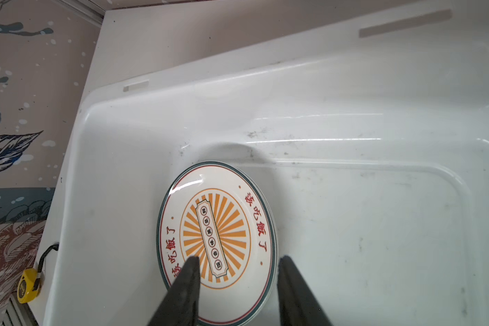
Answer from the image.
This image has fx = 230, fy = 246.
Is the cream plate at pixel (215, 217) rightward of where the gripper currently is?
no
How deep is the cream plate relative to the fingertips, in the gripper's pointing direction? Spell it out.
sixteen centimetres
